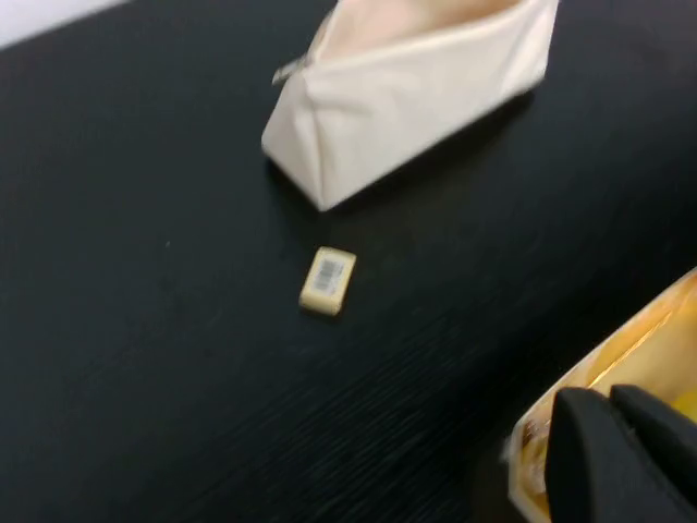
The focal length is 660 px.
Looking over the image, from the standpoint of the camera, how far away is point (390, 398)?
1.123 feet

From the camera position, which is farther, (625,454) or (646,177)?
(646,177)

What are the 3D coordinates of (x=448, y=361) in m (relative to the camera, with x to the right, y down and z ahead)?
(0.056, 0.049, 0.353)

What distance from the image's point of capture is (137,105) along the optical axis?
18.62 inches

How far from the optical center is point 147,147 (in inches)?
17.81

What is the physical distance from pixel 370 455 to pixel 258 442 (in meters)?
0.056

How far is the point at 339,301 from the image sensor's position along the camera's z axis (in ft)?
1.216

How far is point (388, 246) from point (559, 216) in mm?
110

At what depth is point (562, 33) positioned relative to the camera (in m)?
0.511

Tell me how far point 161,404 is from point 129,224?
0.128m

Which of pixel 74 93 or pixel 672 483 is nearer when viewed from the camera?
pixel 672 483

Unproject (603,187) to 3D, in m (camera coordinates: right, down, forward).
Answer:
(0.166, -0.053, 0.423)

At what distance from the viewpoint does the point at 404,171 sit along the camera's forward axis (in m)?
0.425

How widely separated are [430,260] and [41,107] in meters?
0.298

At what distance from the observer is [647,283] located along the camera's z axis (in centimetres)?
38.4

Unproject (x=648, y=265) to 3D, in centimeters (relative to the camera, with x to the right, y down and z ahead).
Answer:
(17.9, -0.3, 39.1)

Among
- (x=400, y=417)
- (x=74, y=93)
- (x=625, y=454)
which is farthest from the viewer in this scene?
(x=74, y=93)

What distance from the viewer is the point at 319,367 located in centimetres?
35.2

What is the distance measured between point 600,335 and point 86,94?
38.1 centimetres

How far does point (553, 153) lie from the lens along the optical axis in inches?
17.22

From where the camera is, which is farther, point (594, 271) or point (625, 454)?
point (594, 271)

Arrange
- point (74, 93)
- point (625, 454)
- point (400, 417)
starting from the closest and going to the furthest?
point (625, 454), point (400, 417), point (74, 93)

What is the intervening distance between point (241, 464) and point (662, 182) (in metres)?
0.315
